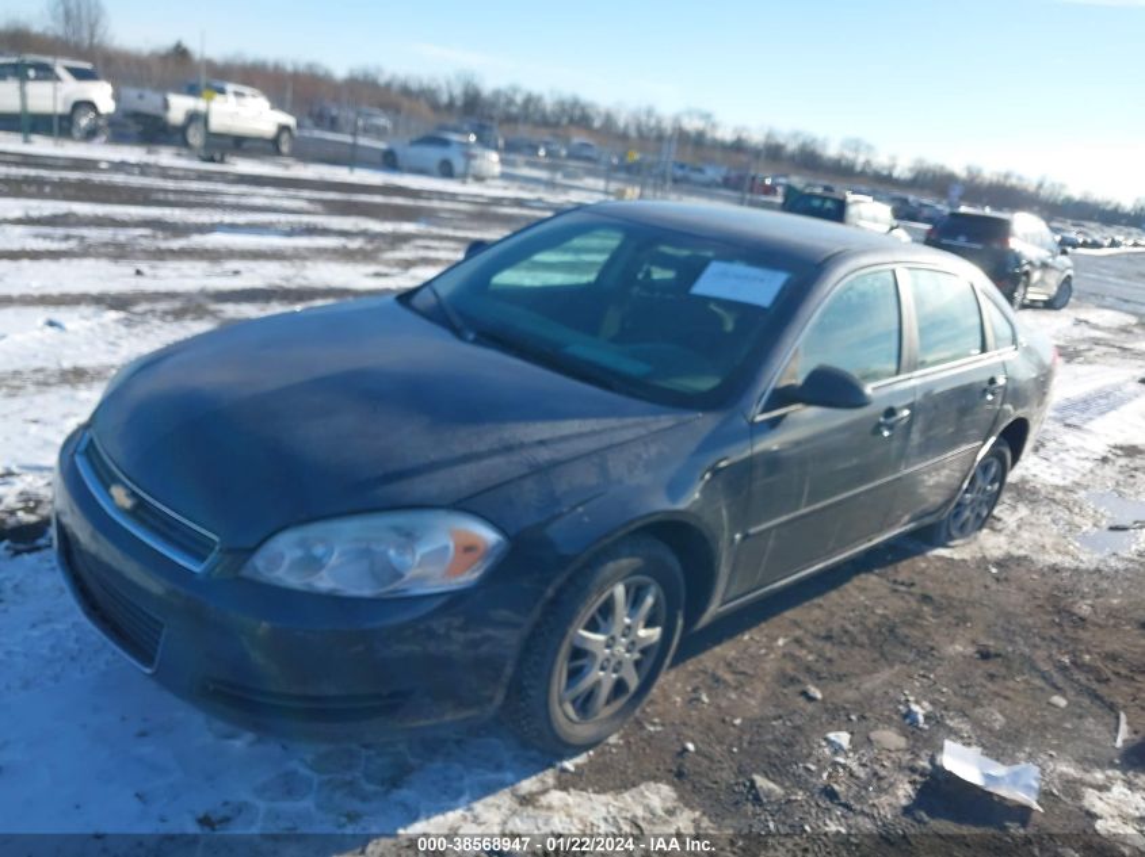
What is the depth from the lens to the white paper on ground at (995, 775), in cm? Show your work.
Edge pixels: (940, 752), (1039, 789)
Physical size parallel to the image plane ≈ 36.5 cm
Size in the image = sqrt((1039 - 940)^2 + (789 - 752)^2) = 106 px
Focal length ≈ 960 px
Distance = focal length * physical size / size in the image = 960 * 36.5 / 106 = 330.6 cm
